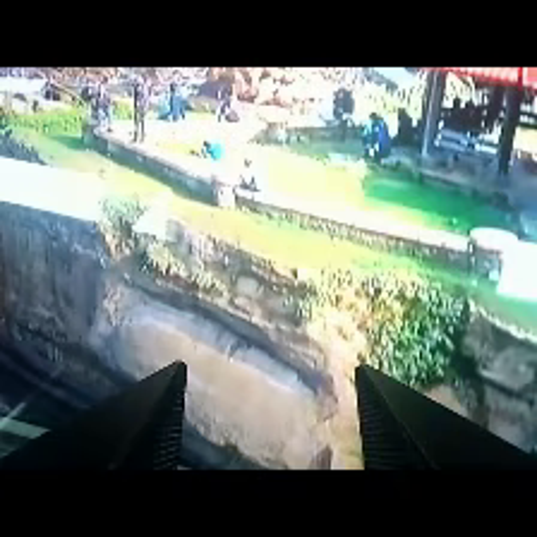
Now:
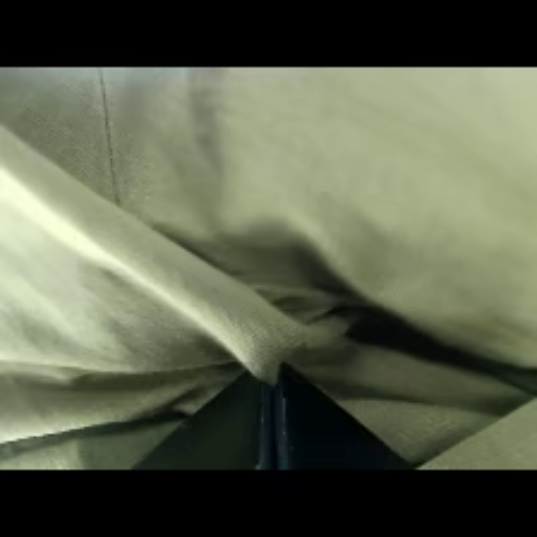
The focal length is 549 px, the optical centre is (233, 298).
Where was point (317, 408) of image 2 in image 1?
on the gripper
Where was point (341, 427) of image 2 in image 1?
on the gripper
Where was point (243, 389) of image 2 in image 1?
on the gripper
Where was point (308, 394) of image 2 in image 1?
on the gripper
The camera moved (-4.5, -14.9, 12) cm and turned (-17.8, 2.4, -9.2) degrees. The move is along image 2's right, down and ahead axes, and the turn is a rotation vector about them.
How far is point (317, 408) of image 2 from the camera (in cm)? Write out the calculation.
Match in image 1: it moves with the camera, so can't triangulate
Depth ~ 13.7 cm
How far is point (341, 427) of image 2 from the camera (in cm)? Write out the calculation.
Match in image 1: it moves with the camera, so can't triangulate
Depth ~ 12.7 cm
